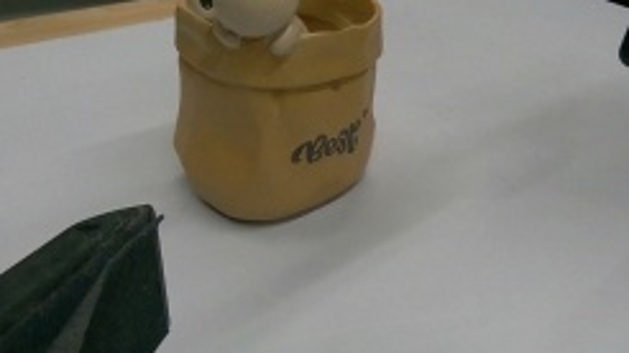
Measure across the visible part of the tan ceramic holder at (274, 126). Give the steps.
Real size ~ 7.4 cm
Edge pixels: (181, 96), (372, 100)
Size in the image = sqrt((372 - 181)**2 + (100 - 96)**2) = 191 px
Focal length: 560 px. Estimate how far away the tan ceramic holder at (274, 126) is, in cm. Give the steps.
Distance from the camera = focal length * real size / size in the image = 560 * 7.4 / 191 = 21.7 cm
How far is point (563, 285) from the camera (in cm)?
21.6
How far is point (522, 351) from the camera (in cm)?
18.8
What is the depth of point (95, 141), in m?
0.261
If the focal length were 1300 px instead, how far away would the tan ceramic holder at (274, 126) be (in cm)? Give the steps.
Distance from the camera = focal length * real size / size in the image = 1300 * 7.4 / 191 = 50.4 cm
